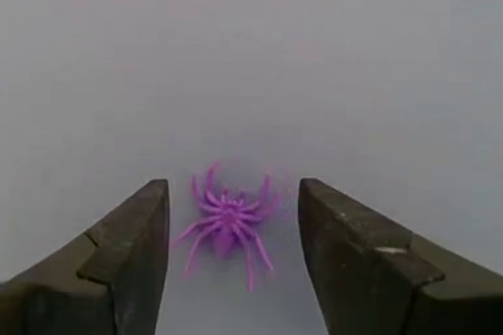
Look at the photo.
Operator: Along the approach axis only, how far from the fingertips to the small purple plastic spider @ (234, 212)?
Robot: Approximately 0.008 m.
